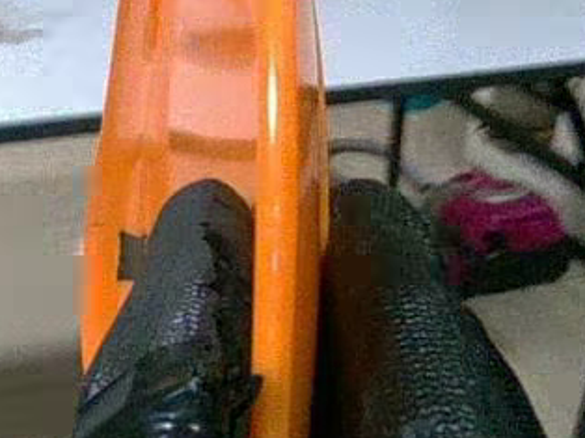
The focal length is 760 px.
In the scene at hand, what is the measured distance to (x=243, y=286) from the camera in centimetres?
7.1

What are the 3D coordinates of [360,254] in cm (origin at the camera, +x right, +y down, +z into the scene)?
(0.7, 0.3, 7.7)

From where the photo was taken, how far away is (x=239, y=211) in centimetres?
8.2

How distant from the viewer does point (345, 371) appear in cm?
6.8

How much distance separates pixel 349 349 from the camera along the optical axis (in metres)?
0.07

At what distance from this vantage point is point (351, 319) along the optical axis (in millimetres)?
71

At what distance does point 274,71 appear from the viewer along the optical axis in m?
0.07

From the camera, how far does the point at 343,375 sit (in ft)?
0.22

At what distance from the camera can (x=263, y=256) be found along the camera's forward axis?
0.218 ft

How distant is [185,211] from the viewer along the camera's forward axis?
3.17 inches
